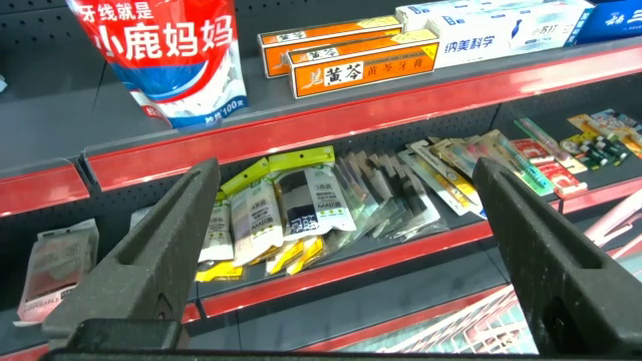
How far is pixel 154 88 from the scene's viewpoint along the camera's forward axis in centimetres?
33.2

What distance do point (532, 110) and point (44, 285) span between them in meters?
1.32

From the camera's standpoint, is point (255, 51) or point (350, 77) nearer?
point (350, 77)

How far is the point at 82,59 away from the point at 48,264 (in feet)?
1.56

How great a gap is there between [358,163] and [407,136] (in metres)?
0.18

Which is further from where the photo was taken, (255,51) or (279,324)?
(279,324)

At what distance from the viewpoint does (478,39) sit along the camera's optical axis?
419mm

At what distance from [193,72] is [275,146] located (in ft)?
0.38

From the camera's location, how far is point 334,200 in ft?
2.27

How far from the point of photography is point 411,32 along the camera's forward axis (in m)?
0.41

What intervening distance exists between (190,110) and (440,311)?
0.94 meters

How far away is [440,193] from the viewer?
0.79m

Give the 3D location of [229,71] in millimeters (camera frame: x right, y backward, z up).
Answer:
(-92, -344, 111)

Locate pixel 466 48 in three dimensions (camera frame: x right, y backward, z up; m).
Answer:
(0.191, -0.423, 0.167)

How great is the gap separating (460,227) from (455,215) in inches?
1.25

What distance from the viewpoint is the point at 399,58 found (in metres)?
0.40

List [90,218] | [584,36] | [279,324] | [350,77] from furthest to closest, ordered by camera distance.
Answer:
[279,324], [90,218], [584,36], [350,77]

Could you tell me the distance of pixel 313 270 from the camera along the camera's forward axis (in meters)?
0.69

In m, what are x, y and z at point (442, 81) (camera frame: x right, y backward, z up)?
(0.157, -0.416, 0.122)

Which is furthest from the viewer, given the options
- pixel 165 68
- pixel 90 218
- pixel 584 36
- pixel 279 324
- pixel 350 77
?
pixel 279 324

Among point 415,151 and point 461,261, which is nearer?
point 415,151

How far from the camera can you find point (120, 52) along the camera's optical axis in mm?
310

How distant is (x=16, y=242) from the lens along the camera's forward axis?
0.76 m
